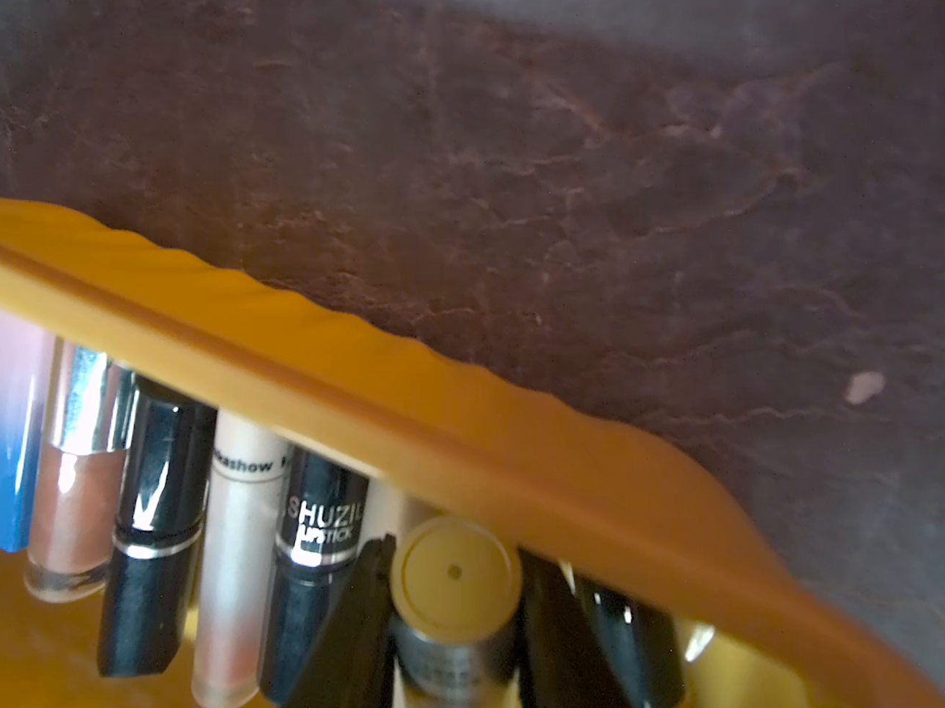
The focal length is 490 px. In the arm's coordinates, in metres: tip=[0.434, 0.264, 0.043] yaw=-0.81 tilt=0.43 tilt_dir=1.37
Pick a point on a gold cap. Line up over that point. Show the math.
Gold cap: at (454, 574)
Where the gripper would land: (456, 570)
Offset right in the image ≈ 0.005 m
Offset up in the image ≈ 0.012 m
Image right, in the arm's axes = (cos(yaw), sin(yaw)) = (cos(-0.81), sin(-0.81)) = (0.689, -0.724)
Image up, in the arm's axes = (-sin(yaw), cos(yaw)) = (0.724, 0.689)
Move = offset right · image right + offset up · image up = 0.005 · (0.689, -0.724) + 0.012 · (0.724, 0.689) = (0.012, 0.005) m
New position = tip + move = (0.434, 0.264) + (0.012, 0.005) = (0.446, 0.269) m
Length of the move = √(0.012² + 0.005²) = 0.013 m
Lined up already (within 0.02 m)? 0.013 < 0.02, so yes
